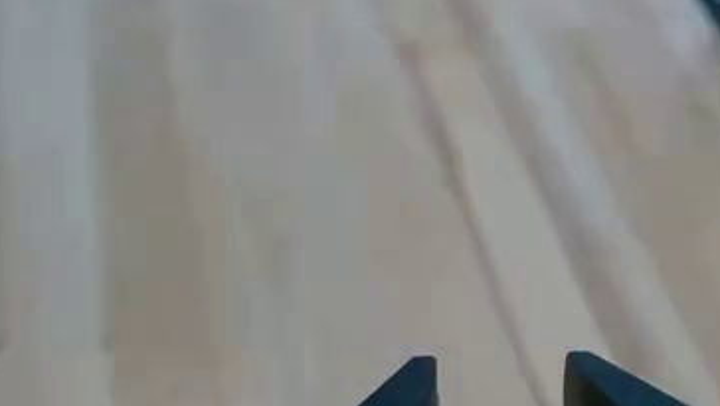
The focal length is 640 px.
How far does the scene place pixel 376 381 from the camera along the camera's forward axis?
305 millimetres

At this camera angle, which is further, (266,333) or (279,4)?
(279,4)

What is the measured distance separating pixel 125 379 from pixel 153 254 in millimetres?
67

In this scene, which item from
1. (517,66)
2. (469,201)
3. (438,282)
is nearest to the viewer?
(438,282)

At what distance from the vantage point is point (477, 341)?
0.316 m

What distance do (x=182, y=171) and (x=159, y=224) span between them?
3.6cm

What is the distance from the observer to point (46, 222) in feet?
1.163

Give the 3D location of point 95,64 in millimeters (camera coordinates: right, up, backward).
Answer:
(-159, 83, -419)

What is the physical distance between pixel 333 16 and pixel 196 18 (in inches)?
3.48

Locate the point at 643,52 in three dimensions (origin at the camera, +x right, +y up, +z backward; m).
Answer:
(0.199, 0.106, -0.439)

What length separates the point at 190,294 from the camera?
13.04 inches

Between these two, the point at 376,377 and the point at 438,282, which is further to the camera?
the point at 438,282

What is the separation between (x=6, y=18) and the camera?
0.441m

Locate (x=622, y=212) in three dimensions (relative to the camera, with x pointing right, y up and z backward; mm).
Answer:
(154, -5, -362)

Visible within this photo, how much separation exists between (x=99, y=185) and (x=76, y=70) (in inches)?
3.55

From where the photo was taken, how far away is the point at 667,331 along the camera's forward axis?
31.9 centimetres

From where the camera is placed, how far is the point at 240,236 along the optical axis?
1.150 feet

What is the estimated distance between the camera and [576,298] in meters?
0.330

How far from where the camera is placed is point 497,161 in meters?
0.383

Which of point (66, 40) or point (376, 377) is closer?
point (376, 377)

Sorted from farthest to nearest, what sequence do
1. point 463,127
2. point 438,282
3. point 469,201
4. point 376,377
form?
1. point 463,127
2. point 469,201
3. point 438,282
4. point 376,377

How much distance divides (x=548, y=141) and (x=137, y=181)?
0.789ft

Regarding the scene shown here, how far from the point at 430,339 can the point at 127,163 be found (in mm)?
196
